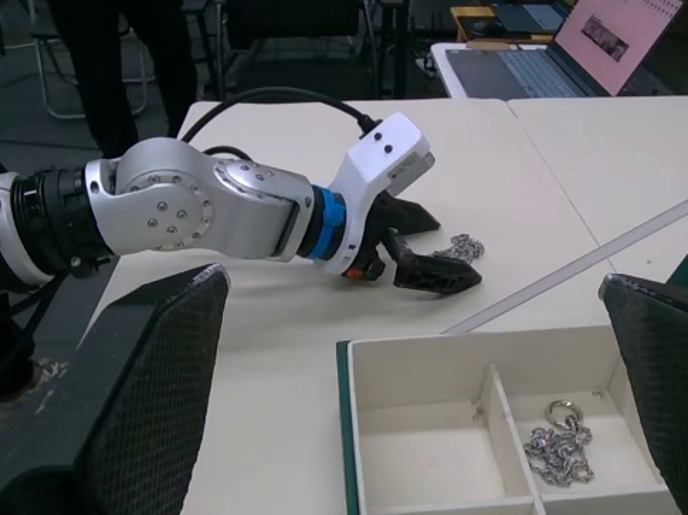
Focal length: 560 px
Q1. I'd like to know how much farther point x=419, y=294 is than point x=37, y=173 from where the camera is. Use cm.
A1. 9.3

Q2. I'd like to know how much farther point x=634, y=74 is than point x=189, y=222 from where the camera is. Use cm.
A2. 76.5

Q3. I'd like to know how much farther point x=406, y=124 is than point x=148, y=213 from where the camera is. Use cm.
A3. 5.0

